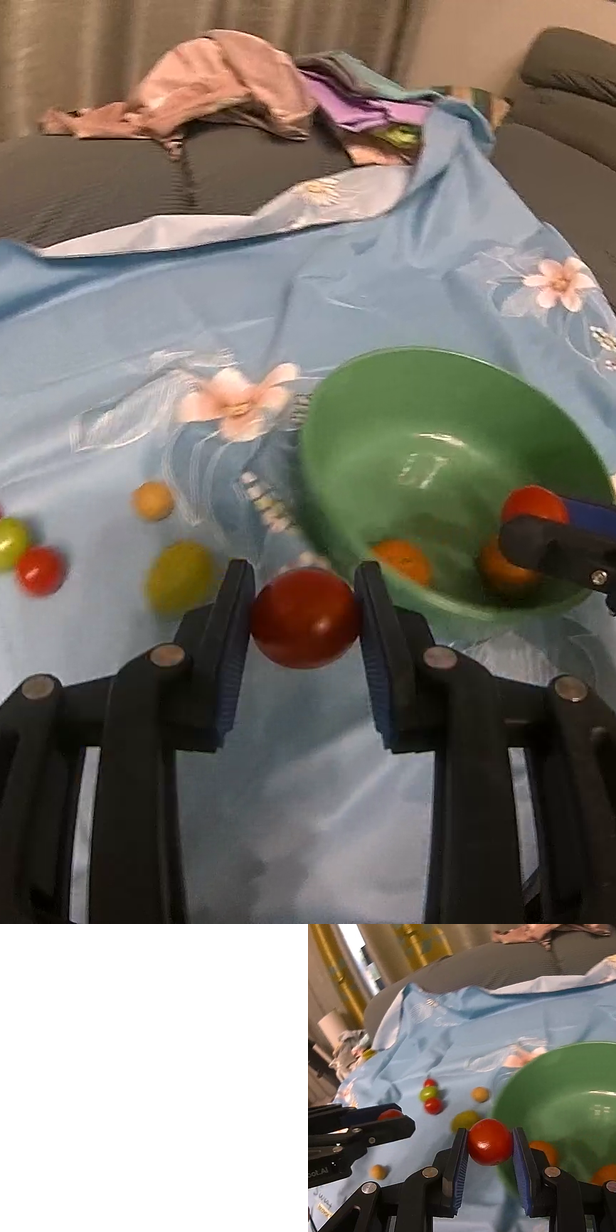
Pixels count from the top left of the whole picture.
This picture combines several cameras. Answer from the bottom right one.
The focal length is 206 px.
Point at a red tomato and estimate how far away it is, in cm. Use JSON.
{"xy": [490, 1142], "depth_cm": 10.6}
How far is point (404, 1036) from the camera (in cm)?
63.8
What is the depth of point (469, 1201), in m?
0.189
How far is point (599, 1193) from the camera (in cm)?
6.3
